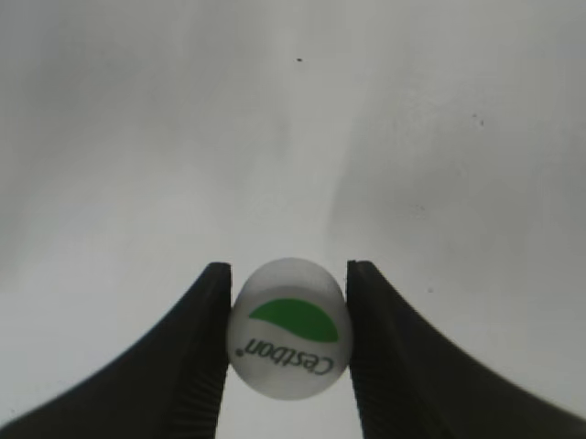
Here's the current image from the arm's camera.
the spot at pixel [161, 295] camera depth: 0.180 m.
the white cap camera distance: 0.100 m.
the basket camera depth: Not in view.
